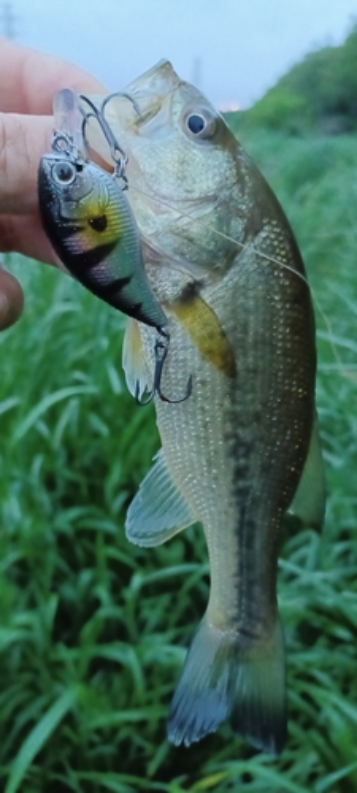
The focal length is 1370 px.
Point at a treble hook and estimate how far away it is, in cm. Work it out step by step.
Position in the image: (108, 132)
Edge pixels: (103, 99), (124, 189)
Size in the image = √((124 − 103)² + (189 − 99)²) = 92 px
Actual size ≈ 2.2 cm
Distance = focal length × actual size / size in the image = 1370 × 2.2 / 92 = 32.8 cm
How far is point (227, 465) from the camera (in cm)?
37.0
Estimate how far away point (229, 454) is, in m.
0.369
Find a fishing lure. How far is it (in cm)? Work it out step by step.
Position in the image: (95, 222)
Edge pixels: (54, 102), (168, 400)
Size in the image = √((168 − 54)² + (400 − 102)²) = 319 px
Actual size ≈ 7.1 cm
Distance = focal length × actual size / size in the image = 1370 × 7.1 / 319 = 30.5 cm
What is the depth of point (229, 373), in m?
0.353
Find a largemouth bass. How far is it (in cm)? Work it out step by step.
Position in the image: (230, 390)
Edge pixels: (164, 62), (259, 747)
Size in the image = √((259 − 164)² + (747 − 62)²) = 692 px
Actual size ≈ 17.9 cm
Distance = focal length × actual size / size in the image = 1370 × 17.9 / 692 = 35.4 cm
